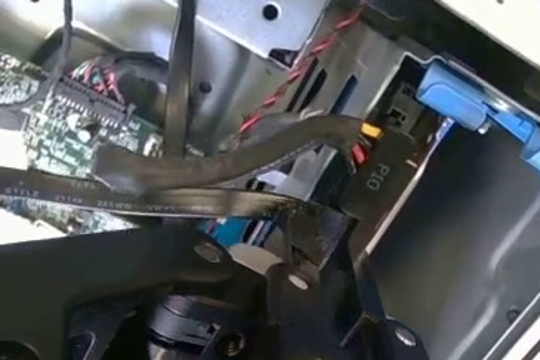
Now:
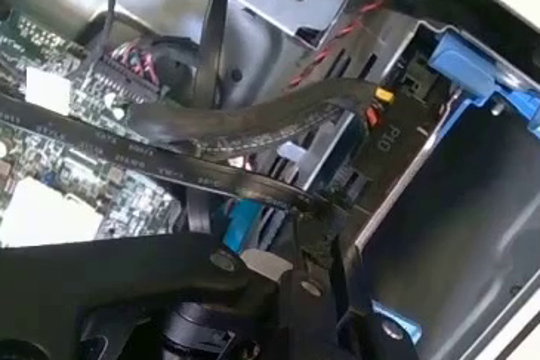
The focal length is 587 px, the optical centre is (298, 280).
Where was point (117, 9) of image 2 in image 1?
[74, 25]
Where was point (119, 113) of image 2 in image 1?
[84, 135]
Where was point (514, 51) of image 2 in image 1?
[503, 80]
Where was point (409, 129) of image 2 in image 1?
[398, 166]
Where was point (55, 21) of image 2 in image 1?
[8, 41]
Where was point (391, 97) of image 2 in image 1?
[378, 132]
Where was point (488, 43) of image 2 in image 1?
[476, 71]
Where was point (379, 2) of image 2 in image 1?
[354, 17]
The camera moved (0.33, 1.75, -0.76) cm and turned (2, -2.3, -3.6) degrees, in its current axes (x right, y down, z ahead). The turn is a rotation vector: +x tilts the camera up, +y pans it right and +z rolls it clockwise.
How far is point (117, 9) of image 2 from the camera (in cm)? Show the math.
In image 1: (74, 25)
Lens distortion: small
With the camera's turn undone = (74, 25) rotated by (-2, 2.3, 3.6) degrees = (119, 40)
Shift in y = 40 - 9 = 31 px
Pixels from centre = 40 - 280 = -240 px
Depth = (focal length * move down - pixels from centre * move ahead) / shift = (587 * 1.75 - (-240) * (-0.76)) / 31 = (1027.25 - 182.4) / 31 = 844.85 / 31 = 27.3 cm
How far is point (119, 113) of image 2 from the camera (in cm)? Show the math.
In image 1: (84, 135)
Lens distortion: small
With the camera's turn undone = (84, 135) rotated by (-2, 2.3, 3.6) degrees = (121, 146)
Shift in y = 146 - 113 = 33 px
Pixels from centre = 146 - 280 = -134 px
Depth = (focal length * move down - pixels from centre * move ahead) / shift = (587 * 1.75 - (-134) * (-0.76)) / 33 = (1027.25 - 101.84) / 33 = 925.41 / 33 = 28.0 cm
